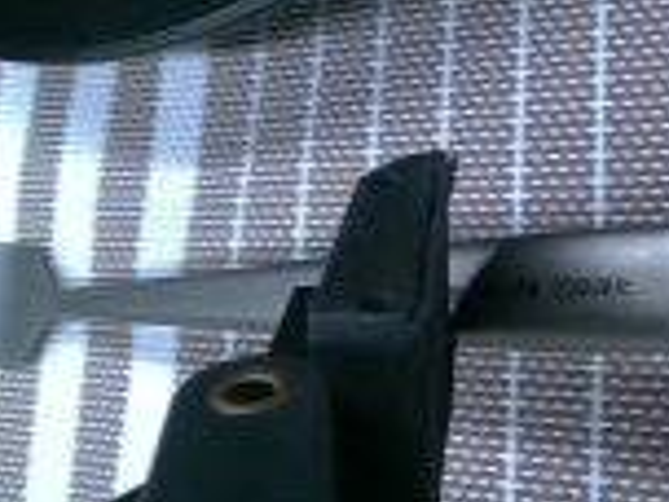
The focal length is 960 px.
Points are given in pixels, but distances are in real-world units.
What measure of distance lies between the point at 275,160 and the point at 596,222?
0.195 ft

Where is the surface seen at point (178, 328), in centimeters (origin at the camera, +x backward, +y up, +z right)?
(-17.7, -1.3, -2.6)

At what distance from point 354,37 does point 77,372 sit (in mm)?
80

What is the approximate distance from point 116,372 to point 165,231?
0.026 meters

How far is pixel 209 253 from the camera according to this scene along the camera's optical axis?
17.4 centimetres

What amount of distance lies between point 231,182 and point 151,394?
0.129ft

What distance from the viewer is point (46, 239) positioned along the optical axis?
19.7 cm

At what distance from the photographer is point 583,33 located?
13.9cm

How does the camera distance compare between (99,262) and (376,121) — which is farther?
(99,262)

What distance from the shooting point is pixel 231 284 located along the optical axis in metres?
0.163

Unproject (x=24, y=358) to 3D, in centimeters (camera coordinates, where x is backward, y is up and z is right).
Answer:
(-19.5, -2.0, -5.7)

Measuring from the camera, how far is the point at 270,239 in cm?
16.7

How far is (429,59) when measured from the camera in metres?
0.154

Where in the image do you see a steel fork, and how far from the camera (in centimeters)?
[231,288], 16.3 centimeters

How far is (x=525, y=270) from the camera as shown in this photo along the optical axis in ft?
0.327

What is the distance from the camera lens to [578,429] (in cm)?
13.3

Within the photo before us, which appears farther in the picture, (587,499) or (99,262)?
(99,262)
